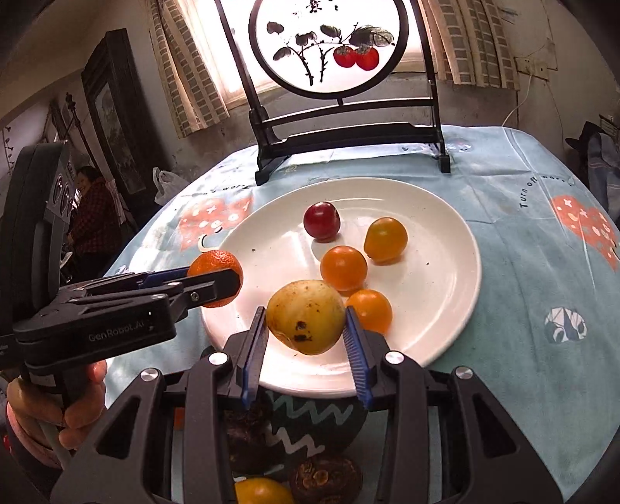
Could you tell me the width of the yellow-green fruit at (306, 310), in m?
0.04 m
